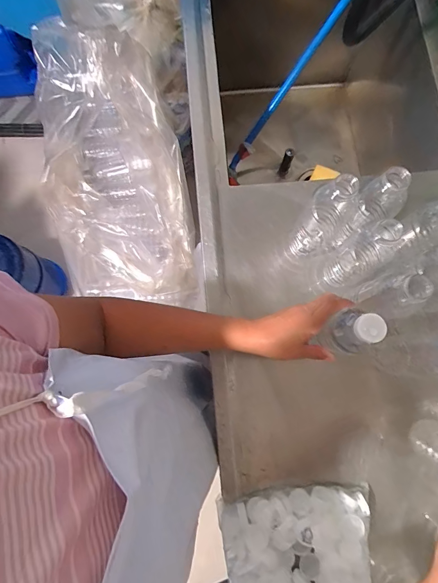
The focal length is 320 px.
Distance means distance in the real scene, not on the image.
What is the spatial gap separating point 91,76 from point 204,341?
73.7 centimetres

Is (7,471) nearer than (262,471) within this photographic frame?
Yes

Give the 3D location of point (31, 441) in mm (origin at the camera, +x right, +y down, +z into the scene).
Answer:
(-121, 97, 213)

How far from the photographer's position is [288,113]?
103.4cm

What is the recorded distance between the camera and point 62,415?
230 millimetres

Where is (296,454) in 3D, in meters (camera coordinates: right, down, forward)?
(0.126, 0.264, 0.518)

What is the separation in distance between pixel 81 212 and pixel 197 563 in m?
1.50

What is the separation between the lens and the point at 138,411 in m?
0.29

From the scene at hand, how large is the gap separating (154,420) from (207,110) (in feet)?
1.86

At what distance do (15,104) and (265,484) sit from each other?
6.681 feet

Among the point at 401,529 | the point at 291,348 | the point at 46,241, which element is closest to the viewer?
the point at 291,348

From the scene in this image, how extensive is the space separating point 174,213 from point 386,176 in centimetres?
42.9

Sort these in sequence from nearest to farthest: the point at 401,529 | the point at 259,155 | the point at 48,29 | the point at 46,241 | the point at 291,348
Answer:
the point at 291,348 → the point at 401,529 → the point at 48,29 → the point at 259,155 → the point at 46,241

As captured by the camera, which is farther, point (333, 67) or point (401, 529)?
point (333, 67)

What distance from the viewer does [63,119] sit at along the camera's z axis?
0.74m

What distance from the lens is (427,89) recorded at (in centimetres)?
72.5

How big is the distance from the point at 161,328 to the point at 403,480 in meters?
0.46

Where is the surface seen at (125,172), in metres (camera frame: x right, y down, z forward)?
(-0.244, -0.314, 0.858)

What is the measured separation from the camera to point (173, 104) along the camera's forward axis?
1155 millimetres

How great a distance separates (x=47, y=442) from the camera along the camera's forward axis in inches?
8.68

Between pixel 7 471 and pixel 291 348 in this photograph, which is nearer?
pixel 7 471

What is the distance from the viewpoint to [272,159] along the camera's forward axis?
1089mm

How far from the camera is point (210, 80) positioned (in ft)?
2.03
